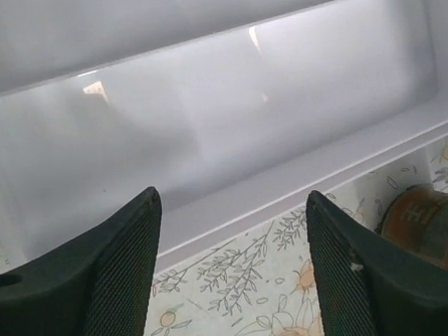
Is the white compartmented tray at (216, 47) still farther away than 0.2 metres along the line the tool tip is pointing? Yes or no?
no
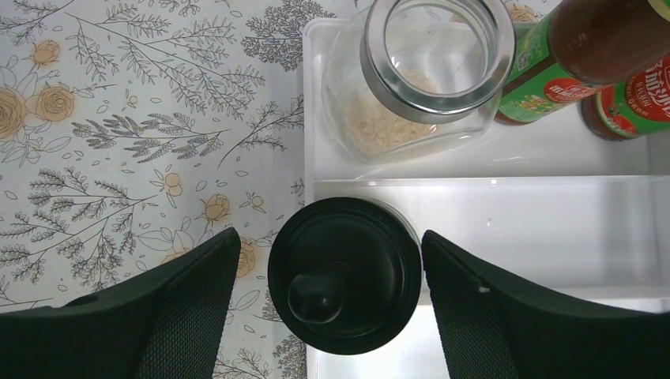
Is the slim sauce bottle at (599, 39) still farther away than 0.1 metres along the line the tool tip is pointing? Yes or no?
no
